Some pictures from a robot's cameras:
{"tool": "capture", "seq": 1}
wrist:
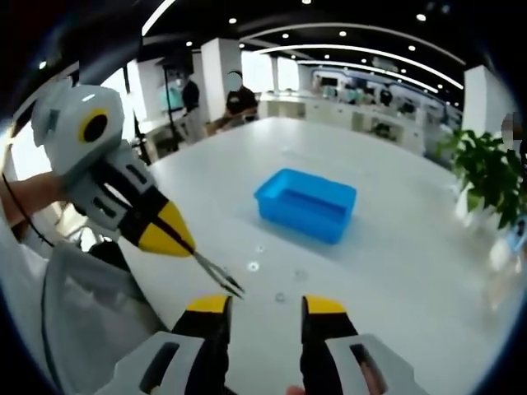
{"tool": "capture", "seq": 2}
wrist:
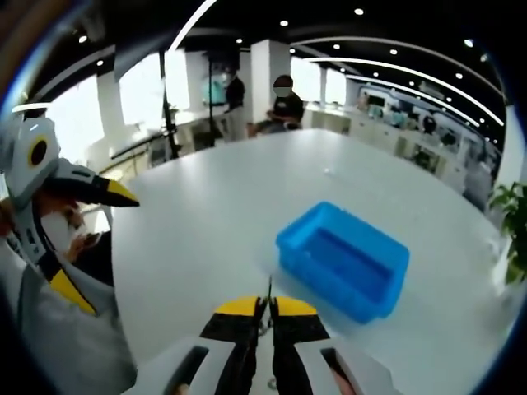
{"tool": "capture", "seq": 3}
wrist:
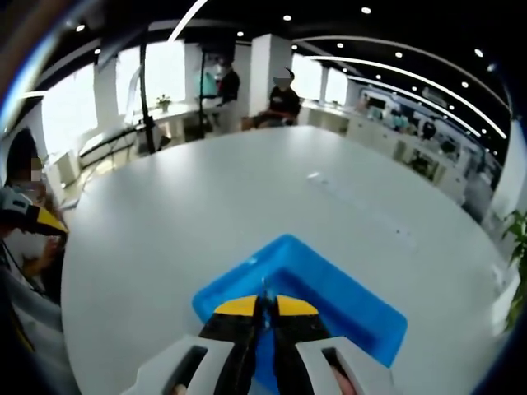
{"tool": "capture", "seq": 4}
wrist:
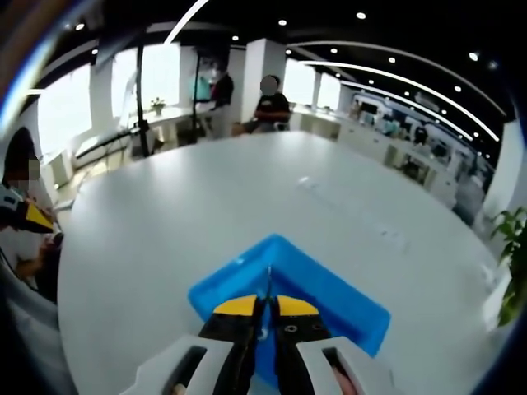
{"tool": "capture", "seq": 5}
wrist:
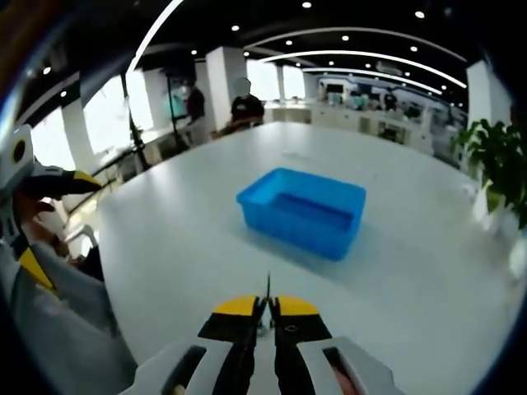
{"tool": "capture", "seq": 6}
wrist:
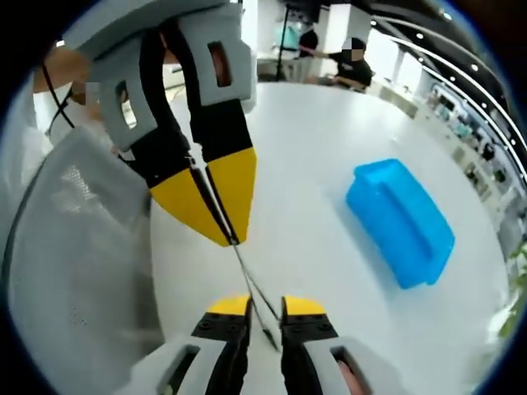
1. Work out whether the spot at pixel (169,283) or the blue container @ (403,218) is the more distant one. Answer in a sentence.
The blue container @ (403,218) is the farther one.
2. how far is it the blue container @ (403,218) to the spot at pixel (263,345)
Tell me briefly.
roughly 264 mm
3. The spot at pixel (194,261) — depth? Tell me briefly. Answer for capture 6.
Looks like 170 mm.
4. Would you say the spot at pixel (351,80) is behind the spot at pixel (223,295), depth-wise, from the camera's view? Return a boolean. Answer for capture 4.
True
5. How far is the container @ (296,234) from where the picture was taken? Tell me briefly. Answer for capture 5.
Around 228 mm.
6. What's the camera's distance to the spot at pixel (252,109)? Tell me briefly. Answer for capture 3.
Maybe 3466 mm.
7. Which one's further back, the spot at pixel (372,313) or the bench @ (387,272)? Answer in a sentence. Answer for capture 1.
The farther one is the bench @ (387,272).
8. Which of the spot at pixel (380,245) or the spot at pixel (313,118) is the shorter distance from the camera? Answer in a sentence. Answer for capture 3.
It looks like the spot at pixel (380,245) is nearer.
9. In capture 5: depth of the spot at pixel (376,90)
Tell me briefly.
About 3295 mm.
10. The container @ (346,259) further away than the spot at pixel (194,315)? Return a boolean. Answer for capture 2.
True
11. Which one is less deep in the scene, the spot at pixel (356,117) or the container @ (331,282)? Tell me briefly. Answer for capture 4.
The container @ (331,282), I think.
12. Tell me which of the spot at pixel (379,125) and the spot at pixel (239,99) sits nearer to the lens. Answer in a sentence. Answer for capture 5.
The spot at pixel (239,99) is closer.
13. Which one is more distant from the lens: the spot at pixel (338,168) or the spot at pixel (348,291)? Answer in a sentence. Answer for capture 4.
The spot at pixel (338,168) is the more distant one.
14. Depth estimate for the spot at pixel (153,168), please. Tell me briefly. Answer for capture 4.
Approximately 444 mm.
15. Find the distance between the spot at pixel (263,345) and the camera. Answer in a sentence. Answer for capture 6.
I'd estimate 127 mm.
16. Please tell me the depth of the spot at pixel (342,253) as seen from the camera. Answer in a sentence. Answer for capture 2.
It's 257 mm away.
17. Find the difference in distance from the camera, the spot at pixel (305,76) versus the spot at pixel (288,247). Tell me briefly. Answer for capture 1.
4350 mm behind.
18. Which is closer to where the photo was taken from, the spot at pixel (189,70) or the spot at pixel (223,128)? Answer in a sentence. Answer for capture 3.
That would be the spot at pixel (223,128).
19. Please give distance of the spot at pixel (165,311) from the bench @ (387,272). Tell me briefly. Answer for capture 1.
Straight line: 357 mm.
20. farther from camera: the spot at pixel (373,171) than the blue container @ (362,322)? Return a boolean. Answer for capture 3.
True
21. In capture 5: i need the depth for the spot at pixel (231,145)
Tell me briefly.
699 mm, roughly.
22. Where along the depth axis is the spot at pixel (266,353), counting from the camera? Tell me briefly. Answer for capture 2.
147 mm or so.
